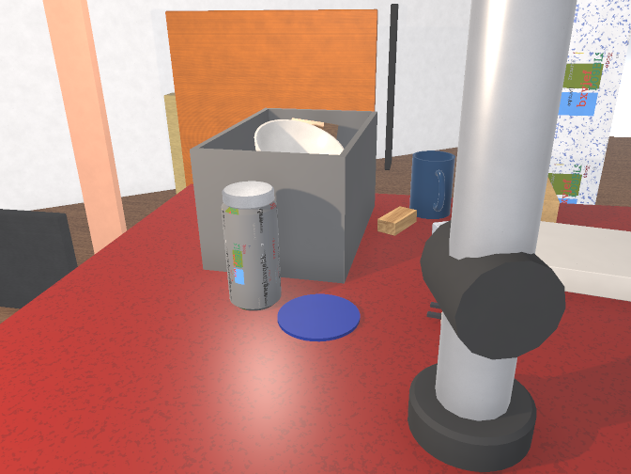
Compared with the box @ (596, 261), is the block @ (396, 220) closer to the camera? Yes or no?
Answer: No.
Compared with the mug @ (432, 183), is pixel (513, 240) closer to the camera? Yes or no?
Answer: Yes.
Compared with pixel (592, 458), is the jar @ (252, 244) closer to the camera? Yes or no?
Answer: No.
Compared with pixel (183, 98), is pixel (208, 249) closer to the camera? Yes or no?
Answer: Yes.
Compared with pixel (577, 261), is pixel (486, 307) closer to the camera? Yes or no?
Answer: Yes.
